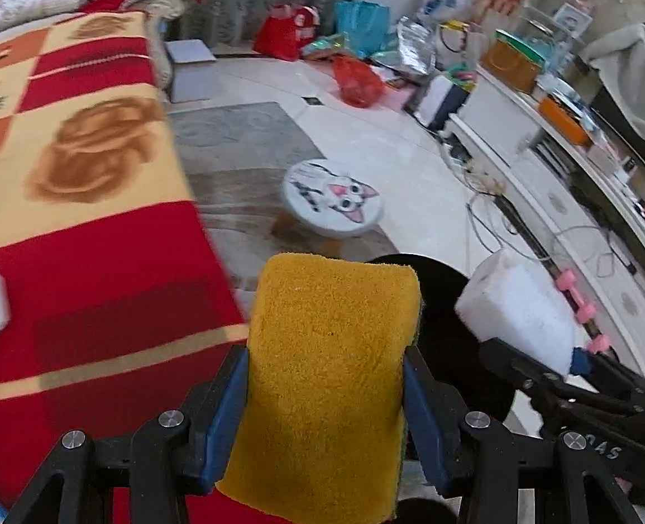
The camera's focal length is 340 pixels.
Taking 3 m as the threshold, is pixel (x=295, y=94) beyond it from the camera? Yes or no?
no
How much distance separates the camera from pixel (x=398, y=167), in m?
Looks like 1.369 m.
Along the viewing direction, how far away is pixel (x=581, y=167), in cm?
Its depth is about 105.4 cm.
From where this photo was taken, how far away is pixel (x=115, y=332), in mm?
Roughly 203 mm.
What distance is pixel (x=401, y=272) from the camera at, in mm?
Around 123 mm.
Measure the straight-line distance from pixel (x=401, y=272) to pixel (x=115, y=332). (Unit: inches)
Just about 7.6 in.
